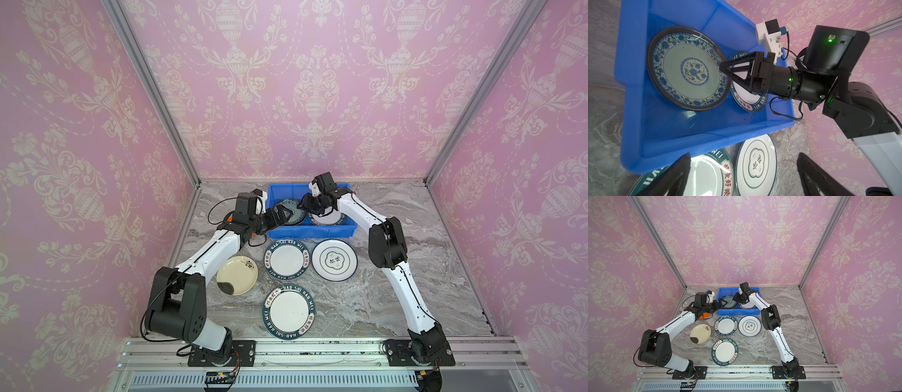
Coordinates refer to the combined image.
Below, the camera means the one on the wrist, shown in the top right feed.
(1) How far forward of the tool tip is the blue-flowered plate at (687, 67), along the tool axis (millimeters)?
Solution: 152
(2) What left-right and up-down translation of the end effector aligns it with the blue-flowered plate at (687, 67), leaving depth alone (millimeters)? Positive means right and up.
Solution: -105, 38
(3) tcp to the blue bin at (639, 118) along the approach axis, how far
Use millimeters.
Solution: 21
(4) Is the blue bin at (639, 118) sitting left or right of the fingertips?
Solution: left
